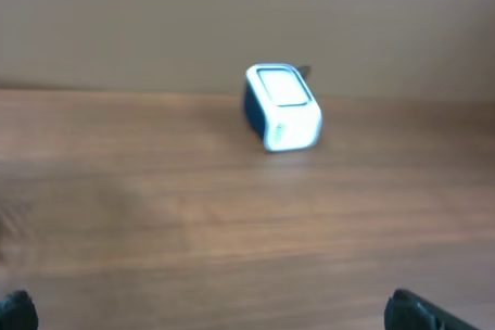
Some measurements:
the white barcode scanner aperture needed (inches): 4.2
